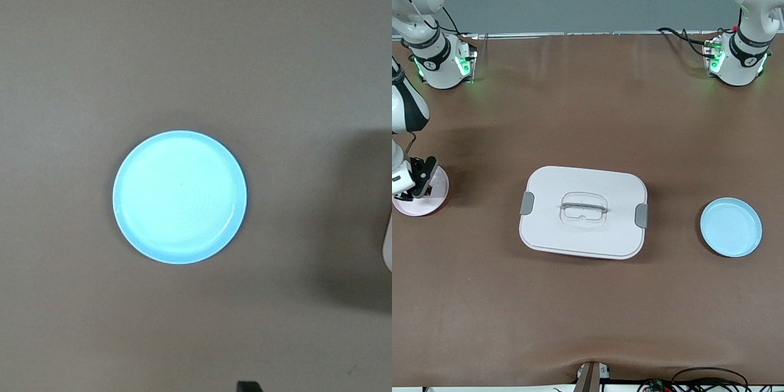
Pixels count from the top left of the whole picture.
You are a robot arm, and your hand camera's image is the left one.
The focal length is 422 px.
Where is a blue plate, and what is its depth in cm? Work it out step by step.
Pixel: (180, 196)
Endpoints: (112, 197), (246, 197)
Span in pixels = 246 − 112 = 134 px
Real span ≈ 18.8 cm
Depth = focal length × real span / span in pixels = 422 × 18.8 / 134 = 59.2 cm
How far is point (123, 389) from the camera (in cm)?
66.4
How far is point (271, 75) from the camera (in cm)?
56.6
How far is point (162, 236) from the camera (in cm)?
61.0
